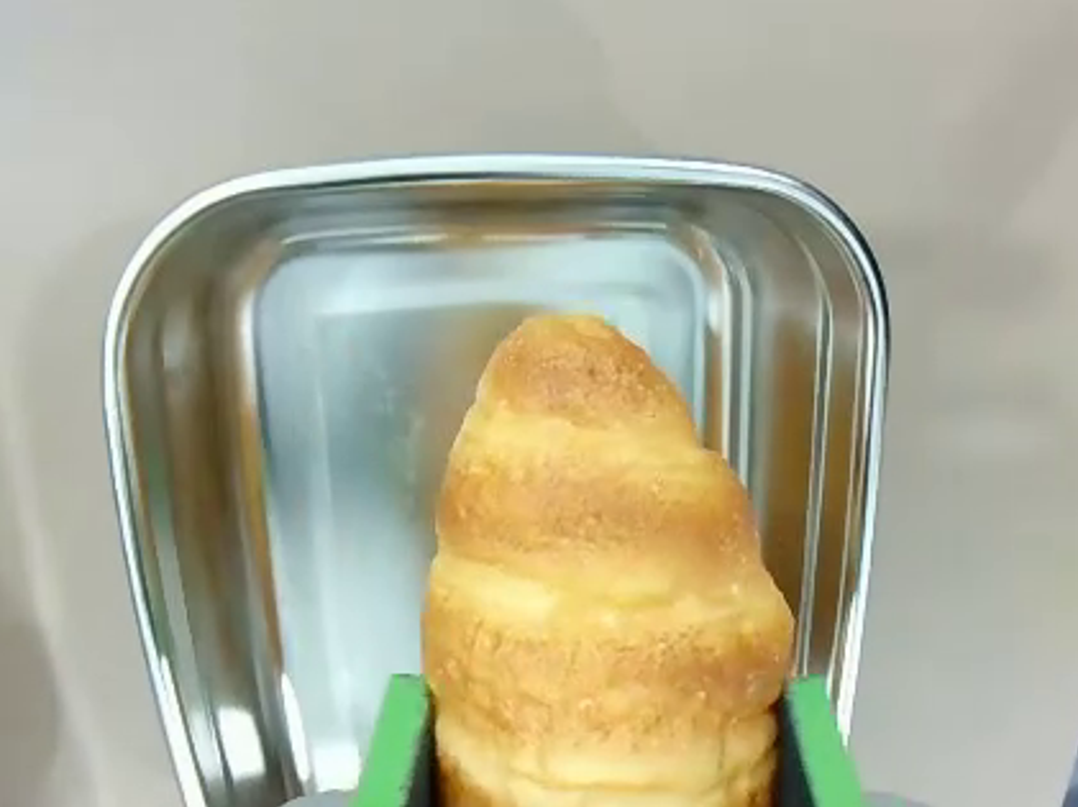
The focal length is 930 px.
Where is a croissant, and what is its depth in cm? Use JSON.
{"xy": [605, 628], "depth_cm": 12.0}
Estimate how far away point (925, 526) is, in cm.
22.7
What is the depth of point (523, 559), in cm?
12.4
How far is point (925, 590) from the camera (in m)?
0.233
